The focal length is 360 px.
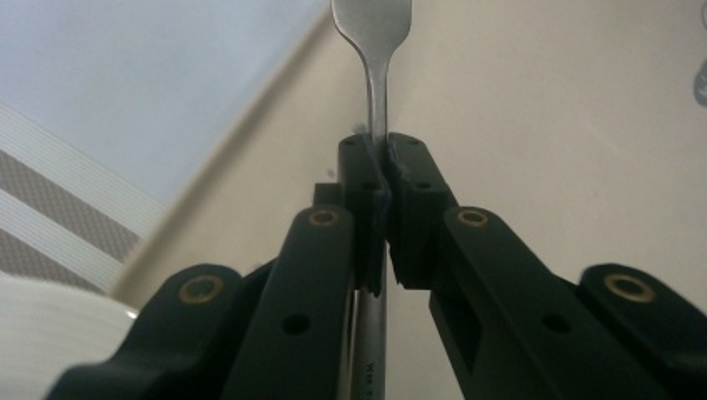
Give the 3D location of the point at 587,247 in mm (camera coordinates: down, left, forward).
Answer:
(22, -108, 164)

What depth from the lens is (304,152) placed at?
0.498 ft

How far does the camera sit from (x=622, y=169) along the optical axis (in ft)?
0.572

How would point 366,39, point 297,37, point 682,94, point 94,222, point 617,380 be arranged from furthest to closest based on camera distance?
point 682,94, point 297,37, point 94,222, point 366,39, point 617,380

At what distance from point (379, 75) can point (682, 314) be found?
0.302ft

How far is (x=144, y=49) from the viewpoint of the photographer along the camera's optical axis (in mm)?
151

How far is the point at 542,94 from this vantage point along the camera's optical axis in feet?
0.566

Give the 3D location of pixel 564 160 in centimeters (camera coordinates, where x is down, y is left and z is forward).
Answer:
(-1.8, -10.0, 16.9)

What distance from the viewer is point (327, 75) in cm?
15.9

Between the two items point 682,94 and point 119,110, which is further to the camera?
point 682,94

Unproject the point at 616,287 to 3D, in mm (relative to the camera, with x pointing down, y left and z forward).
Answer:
(15, -46, 62)

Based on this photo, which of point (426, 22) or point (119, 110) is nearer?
point (119, 110)

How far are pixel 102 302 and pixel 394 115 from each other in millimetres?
126

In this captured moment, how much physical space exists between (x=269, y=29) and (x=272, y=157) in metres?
0.061

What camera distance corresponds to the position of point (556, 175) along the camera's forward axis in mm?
167

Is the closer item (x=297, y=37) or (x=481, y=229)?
(x=481, y=229)

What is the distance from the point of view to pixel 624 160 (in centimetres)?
17.5

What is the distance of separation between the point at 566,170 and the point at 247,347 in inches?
6.65

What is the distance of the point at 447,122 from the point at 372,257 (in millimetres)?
96

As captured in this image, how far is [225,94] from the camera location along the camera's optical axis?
153mm

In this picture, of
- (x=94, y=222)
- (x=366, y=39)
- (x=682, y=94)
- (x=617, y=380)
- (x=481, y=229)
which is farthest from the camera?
(x=682, y=94)

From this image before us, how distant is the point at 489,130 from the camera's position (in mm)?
165
